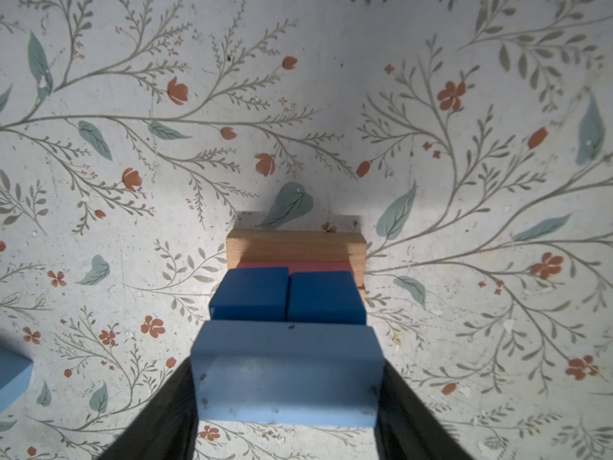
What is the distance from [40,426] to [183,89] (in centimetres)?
28.2

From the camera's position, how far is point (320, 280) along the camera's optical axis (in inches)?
4.58

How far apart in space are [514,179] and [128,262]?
0.738 feet

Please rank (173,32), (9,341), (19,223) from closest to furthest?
(173,32) < (19,223) < (9,341)

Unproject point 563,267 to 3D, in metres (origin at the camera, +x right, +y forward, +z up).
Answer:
(0.144, 0.157, -0.019)

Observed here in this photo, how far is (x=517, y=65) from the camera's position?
0.13 m

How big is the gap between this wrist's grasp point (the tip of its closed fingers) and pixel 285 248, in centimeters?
5.8

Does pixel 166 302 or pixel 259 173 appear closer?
pixel 259 173

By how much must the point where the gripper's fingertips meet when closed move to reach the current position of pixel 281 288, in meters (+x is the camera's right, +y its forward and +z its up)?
(-0.002, 0.012, 0.026)

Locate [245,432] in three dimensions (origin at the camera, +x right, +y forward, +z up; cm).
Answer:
(-4.8, 19.9, -14.7)

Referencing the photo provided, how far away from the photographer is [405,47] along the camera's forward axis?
0.404 feet

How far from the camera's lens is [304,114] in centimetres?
13.1

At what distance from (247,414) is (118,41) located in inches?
6.53

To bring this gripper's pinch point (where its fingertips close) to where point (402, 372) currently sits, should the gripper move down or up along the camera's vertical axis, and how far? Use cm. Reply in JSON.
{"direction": "down", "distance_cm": 4.1}

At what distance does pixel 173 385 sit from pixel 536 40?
0.640 ft

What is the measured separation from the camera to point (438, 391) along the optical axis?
0.18 metres

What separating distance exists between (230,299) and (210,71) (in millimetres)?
104

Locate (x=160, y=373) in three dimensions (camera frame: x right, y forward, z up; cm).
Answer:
(-10.7, 18.2, -9.8)

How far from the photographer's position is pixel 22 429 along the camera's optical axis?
202 mm

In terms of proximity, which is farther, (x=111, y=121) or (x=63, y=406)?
(x=63, y=406)

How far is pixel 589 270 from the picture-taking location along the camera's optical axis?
0.16 meters

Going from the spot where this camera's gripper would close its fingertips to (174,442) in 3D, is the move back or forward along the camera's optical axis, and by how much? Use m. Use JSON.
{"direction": "back", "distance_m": 0.024}

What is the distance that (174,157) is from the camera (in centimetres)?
13.7

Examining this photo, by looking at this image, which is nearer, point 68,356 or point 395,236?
point 395,236

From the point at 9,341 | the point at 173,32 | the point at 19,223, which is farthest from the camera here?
the point at 9,341

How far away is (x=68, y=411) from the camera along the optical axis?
0.20 metres

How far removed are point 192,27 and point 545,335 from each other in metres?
0.26
